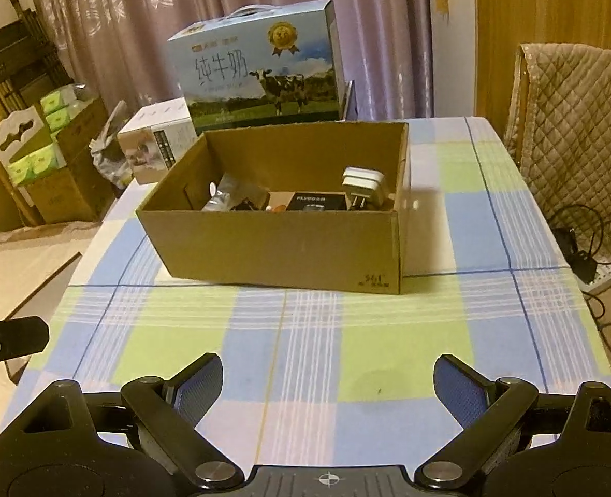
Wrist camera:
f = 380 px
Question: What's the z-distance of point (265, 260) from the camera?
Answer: 47.6 centimeters

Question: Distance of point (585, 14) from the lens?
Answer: 54.1 centimeters

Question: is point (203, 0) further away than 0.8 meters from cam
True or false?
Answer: true

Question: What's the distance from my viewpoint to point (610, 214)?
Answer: 74.8 centimeters

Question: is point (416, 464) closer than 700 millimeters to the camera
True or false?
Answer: true

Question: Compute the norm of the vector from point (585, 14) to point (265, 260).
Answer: 80.9 centimeters

